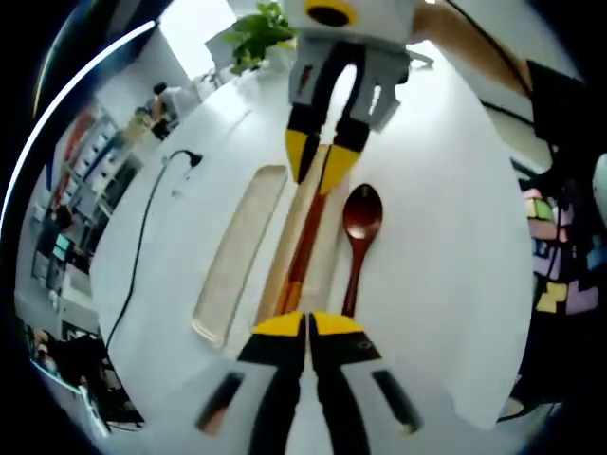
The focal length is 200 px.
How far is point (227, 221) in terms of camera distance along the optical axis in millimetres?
254

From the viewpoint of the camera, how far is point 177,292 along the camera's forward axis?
0.217 metres

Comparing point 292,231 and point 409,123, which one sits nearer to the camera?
point 292,231

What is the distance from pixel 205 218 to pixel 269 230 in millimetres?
125

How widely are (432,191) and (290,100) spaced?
0.559ft

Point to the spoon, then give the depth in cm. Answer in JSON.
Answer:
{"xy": [358, 237], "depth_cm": 17.7}

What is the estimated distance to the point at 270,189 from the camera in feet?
0.846

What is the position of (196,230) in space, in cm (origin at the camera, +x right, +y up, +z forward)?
(-17.0, -0.9, 26.6)

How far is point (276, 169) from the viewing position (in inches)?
10.85

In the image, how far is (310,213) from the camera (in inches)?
8.38

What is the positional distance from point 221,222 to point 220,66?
285.4cm

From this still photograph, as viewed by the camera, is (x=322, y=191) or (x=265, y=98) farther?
(x=265, y=98)

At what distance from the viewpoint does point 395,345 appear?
128 mm

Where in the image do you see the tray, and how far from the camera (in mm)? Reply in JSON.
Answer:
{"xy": [237, 250], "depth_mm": 221}

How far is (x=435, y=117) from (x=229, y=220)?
368mm

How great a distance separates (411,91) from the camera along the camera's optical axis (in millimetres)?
313

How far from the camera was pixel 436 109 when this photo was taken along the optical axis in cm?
26.1

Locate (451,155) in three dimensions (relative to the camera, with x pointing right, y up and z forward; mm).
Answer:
(189, 92, 203)

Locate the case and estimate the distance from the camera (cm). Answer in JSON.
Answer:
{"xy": [323, 248], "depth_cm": 19.1}

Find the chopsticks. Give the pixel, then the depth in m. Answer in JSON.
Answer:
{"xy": [302, 247], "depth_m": 0.193}

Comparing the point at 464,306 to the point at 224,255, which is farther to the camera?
the point at 224,255
